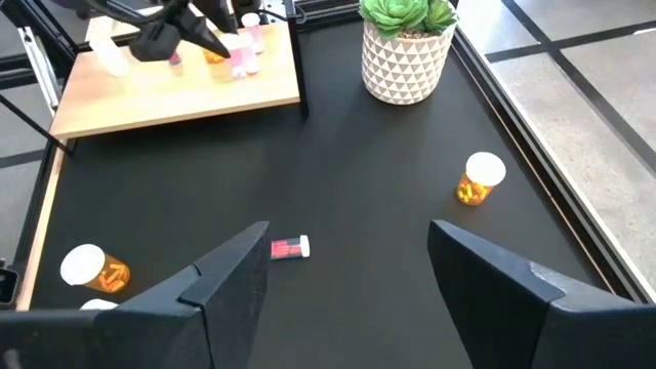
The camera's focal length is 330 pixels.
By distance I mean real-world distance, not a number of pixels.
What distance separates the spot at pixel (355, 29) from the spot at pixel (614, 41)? 187.0 cm
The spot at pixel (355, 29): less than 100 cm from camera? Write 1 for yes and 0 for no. 1
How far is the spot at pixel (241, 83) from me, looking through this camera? 53.9 cm
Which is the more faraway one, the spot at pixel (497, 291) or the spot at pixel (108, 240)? The spot at pixel (108, 240)
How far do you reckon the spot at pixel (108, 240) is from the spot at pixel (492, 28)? 210.5 cm
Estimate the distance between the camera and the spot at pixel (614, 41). 174.0 cm
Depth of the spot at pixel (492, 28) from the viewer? 186.4 cm
